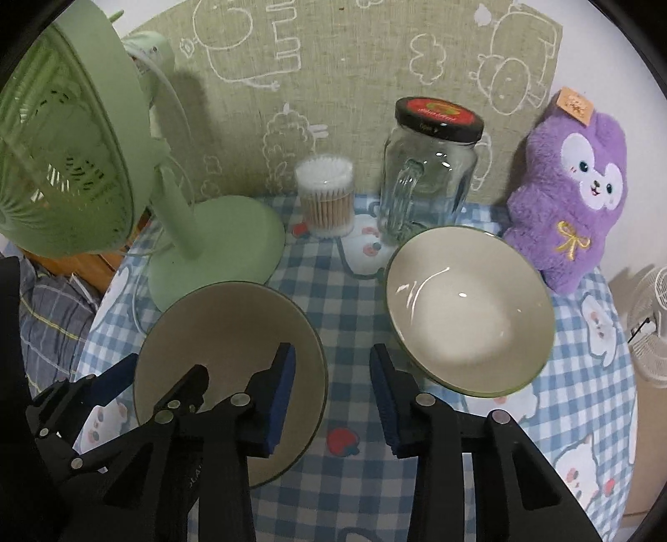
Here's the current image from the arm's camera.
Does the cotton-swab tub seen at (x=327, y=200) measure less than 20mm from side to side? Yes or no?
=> No
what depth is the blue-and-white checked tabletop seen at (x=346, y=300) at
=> Approximately 22.5cm.
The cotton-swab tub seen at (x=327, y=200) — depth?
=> Maybe 22.3cm.
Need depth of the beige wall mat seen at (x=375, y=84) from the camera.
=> 18.6cm, roughly.
